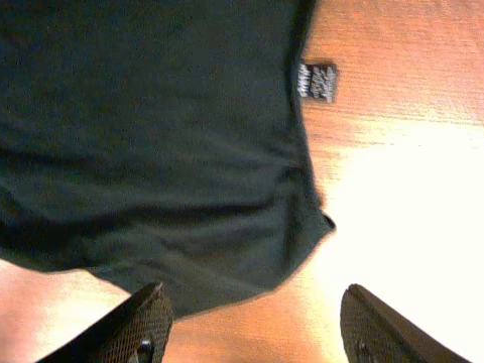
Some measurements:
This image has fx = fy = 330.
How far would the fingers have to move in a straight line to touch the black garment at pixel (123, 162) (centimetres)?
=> 16.7 centimetres
